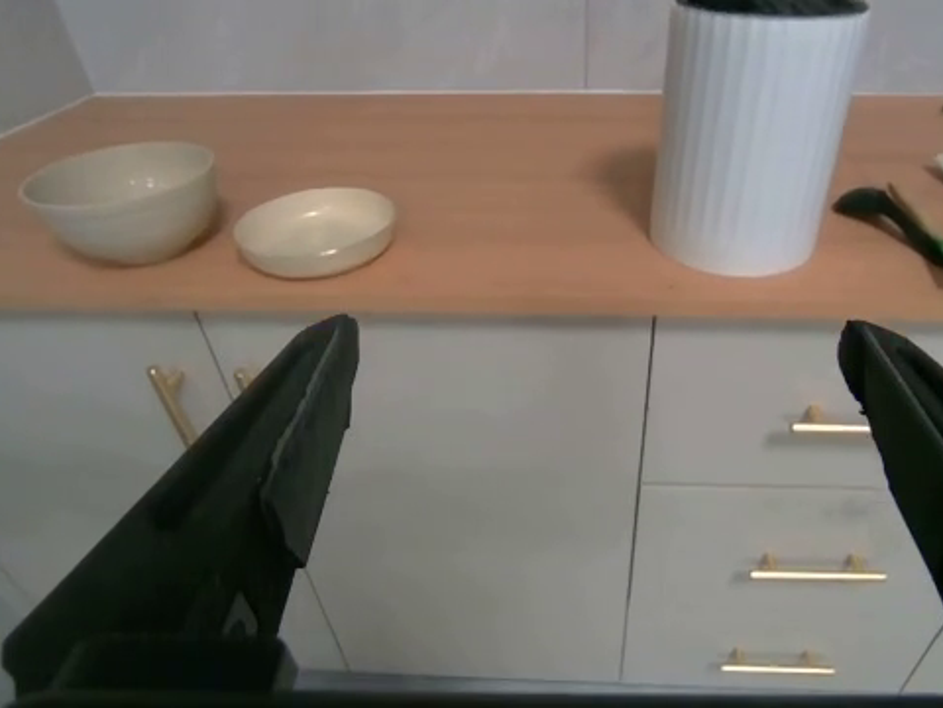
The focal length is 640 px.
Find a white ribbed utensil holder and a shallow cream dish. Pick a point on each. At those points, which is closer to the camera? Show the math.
White ribbed utensil holder: pixel (763, 67), depth ≈ 41.9 cm
Shallow cream dish: pixel (317, 233), depth ≈ 58.5 cm
Compare the depths: 41.9 < 58.5
Closer: white ribbed utensil holder
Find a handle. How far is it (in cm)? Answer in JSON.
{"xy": [855, 573], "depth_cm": 71.3}
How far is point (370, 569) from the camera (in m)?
0.792
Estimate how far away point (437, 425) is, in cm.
61.0
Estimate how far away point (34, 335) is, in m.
0.558
